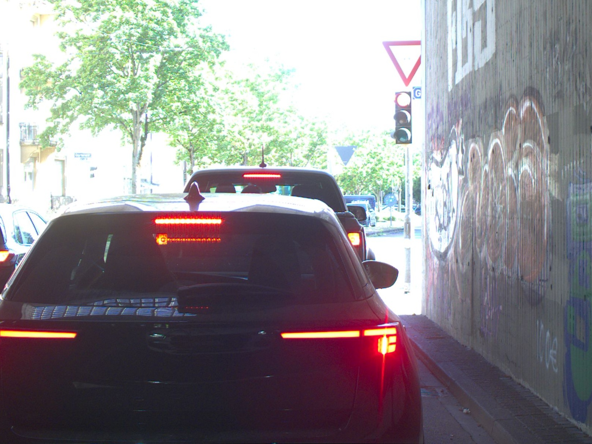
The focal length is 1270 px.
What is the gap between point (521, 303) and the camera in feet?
33.0

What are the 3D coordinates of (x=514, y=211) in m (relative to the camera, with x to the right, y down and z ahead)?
(1.78, -0.08, 10.33)

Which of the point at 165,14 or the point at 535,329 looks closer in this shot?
the point at 535,329

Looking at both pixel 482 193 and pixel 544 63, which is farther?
pixel 482 193

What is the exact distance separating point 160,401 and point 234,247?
2.38 feet

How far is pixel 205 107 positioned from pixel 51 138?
746 cm

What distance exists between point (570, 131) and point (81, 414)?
4824mm

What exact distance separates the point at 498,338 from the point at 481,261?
1.13 metres

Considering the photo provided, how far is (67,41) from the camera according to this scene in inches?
2613

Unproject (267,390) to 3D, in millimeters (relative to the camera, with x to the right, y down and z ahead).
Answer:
(-97, 565, 4297)

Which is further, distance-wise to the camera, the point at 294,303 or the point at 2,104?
the point at 2,104

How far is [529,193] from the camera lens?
9.74 meters

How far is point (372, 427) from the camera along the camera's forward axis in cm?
441

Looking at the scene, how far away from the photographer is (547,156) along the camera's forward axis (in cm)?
898

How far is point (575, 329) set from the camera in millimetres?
8180

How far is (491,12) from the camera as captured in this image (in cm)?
1139

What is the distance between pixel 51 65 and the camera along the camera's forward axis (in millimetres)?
55983

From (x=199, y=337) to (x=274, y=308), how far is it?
0.31m

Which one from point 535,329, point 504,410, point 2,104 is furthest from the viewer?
point 2,104

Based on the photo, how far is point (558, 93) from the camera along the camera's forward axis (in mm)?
8621

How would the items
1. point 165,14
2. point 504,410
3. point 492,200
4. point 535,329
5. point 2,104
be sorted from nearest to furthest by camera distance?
point 504,410 → point 535,329 → point 492,200 → point 165,14 → point 2,104

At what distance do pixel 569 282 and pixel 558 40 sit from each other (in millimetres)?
1662

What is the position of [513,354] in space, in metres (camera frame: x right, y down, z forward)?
(1.78, 1.08, 10.35)
